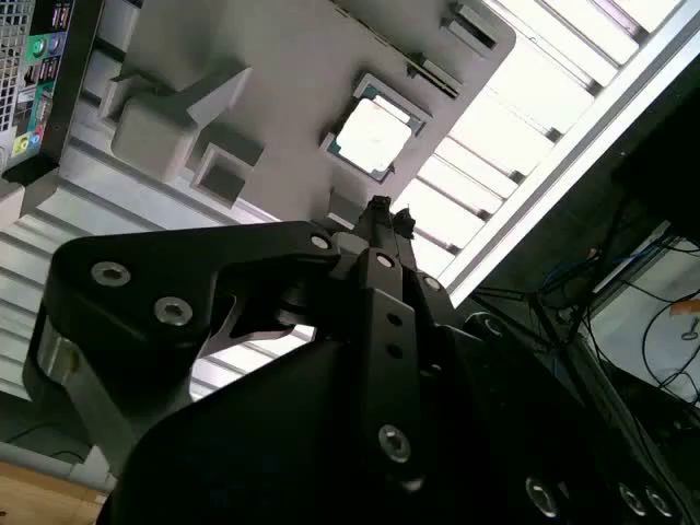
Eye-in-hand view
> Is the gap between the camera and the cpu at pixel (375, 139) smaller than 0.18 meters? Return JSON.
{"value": false}
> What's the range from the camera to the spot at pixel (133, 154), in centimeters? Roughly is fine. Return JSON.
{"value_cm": 19}
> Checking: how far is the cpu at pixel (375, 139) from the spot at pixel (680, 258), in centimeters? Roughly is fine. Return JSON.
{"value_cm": 126}
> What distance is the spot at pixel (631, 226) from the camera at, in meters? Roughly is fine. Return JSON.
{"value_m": 1.25}
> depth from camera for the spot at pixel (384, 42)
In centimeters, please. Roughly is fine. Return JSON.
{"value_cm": 28}
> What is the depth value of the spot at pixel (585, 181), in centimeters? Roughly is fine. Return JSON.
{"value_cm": 123}
